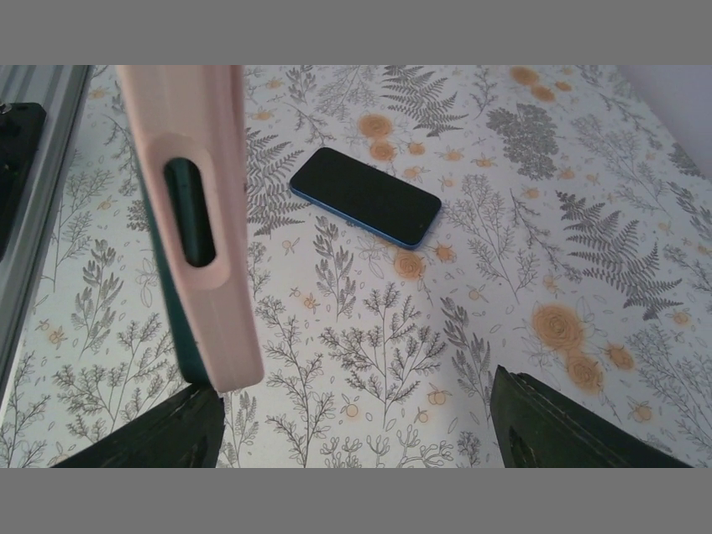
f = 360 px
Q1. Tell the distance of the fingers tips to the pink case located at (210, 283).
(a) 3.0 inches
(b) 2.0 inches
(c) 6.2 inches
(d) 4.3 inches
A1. b

